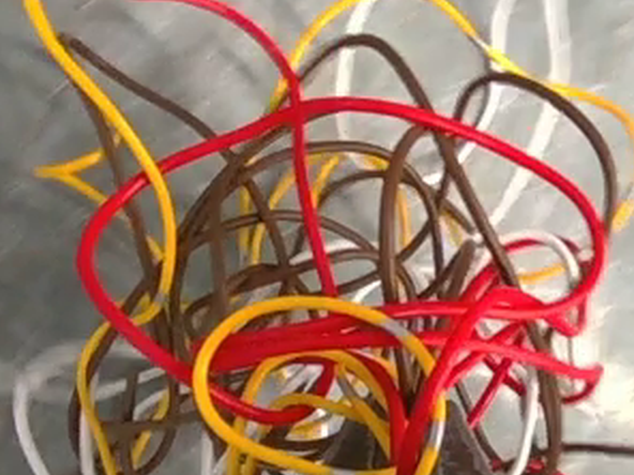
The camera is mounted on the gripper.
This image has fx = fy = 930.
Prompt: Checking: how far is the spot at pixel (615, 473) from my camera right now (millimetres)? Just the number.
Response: 252

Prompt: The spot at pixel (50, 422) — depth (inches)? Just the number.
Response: 7.0

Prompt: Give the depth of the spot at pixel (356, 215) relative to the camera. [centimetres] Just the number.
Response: 18.4

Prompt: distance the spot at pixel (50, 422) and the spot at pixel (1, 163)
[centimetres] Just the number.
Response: 4.9

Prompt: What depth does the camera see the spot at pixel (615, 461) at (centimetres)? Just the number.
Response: 25.1

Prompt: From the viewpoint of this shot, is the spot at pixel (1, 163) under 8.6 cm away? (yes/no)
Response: no

